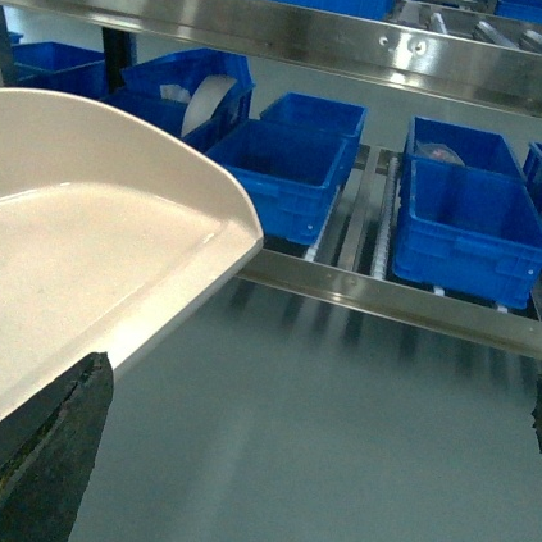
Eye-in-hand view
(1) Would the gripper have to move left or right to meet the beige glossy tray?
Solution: left
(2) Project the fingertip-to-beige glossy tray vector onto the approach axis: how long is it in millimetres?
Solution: 170 millimeters
